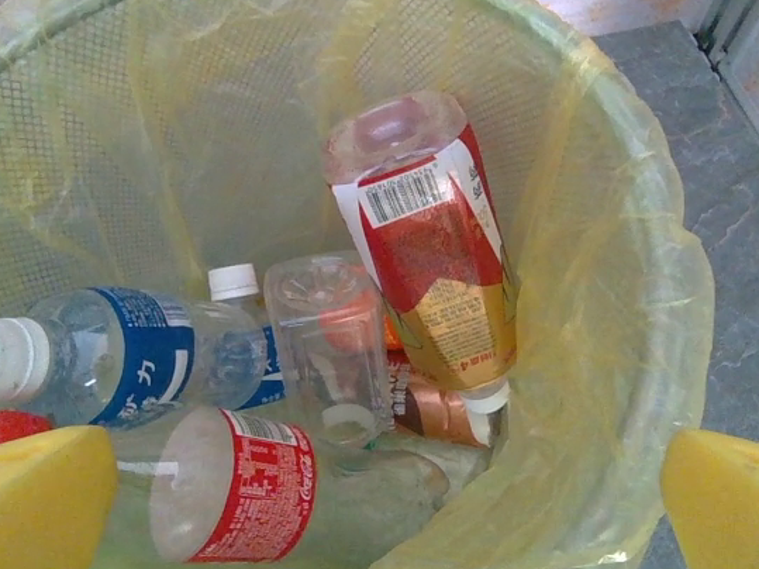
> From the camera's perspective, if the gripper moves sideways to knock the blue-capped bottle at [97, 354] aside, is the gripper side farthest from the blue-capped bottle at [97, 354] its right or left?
right
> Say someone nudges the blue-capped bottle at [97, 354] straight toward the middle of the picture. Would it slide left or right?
right
